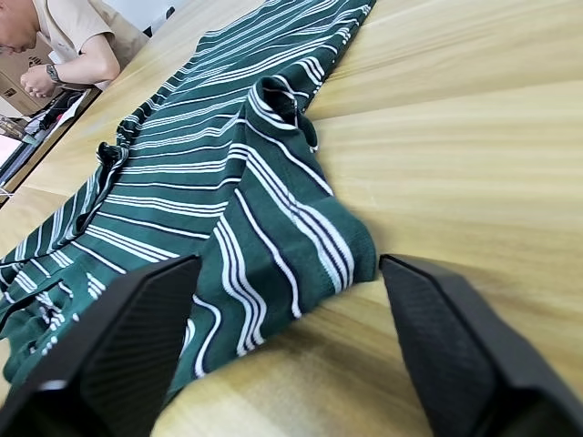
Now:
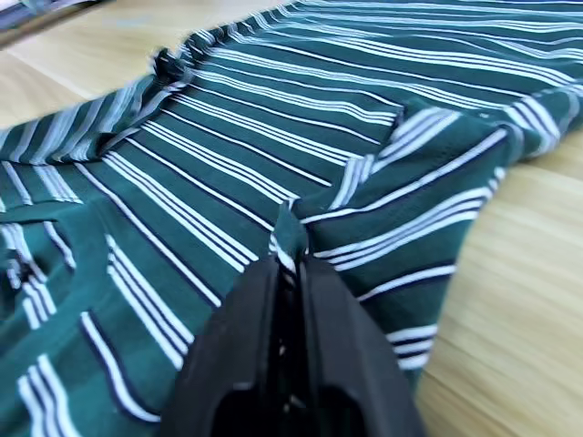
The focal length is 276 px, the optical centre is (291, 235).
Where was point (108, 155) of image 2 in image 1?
[87, 227]
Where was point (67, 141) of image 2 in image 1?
[62, 230]
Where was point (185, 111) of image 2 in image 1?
[126, 178]
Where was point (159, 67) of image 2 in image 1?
[105, 156]
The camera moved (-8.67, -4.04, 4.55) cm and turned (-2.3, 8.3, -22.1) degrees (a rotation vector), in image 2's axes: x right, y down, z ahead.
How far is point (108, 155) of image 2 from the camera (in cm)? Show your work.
Match in image 1: (87, 227)
Lens distortion: small
With the camera's turn undone = (87, 227) rotated by (2.3, -8.3, 22.1) degrees = (40, 119)
Parallax in x = 40 - 108 = -68 px
Pixels from centre = 40 - 291 = -251 px
Depth = (focal length * move right - pixels from centre * move ahead) / parallax = (276 * (-8.67) - (-251) * 4.55) / (-68) = (-2392.92 - (-1142.05)) / (-68) = -1250.87 / (-68) = 18.4 cm
